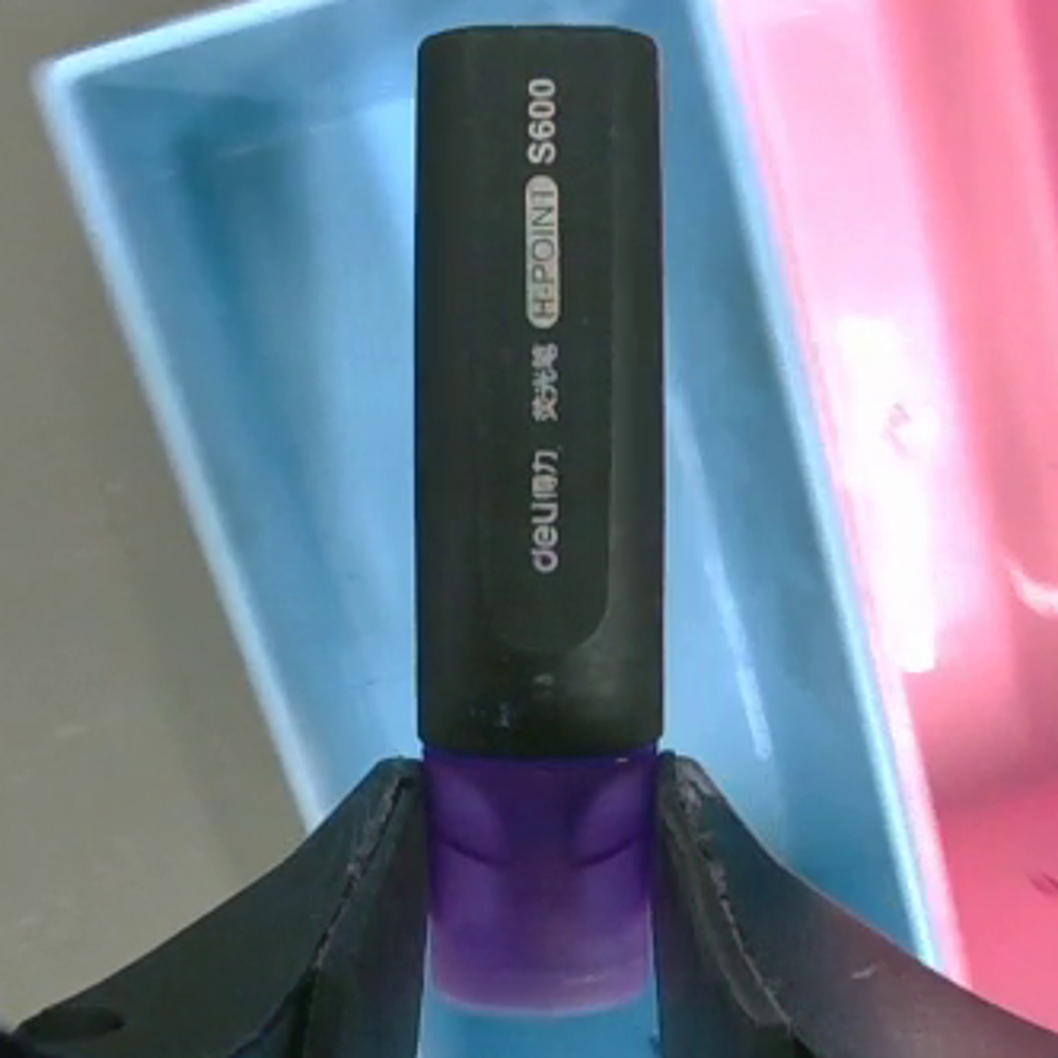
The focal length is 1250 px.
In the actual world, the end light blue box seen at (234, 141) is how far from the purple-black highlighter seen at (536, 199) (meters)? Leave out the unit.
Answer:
0.094
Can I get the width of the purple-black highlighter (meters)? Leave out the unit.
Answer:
0.025
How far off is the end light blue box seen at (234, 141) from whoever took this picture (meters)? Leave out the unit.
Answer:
0.195
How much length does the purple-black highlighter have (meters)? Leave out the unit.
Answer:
0.101
